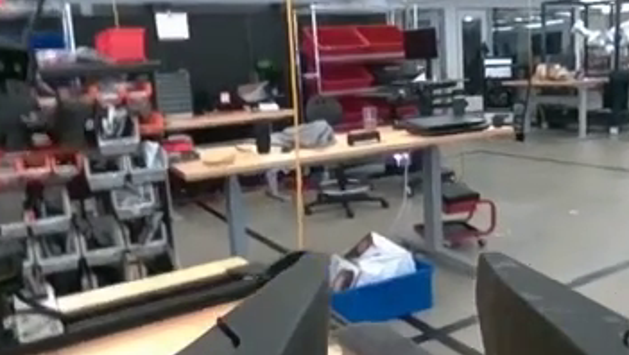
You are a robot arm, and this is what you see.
Point x=608, y=210 further away than point x=310, y=138? True or false?
true
Point x=565, y=277 further away than point x=513, y=173? True or false?
false
What's the length of the vector from point x=565, y=277 to point x=608, y=210? Tell me briefly.
It comes to 126 cm.
What distance separates point x=205, y=203 from the camera? Tell me briefly.
The depth is 504 cm.
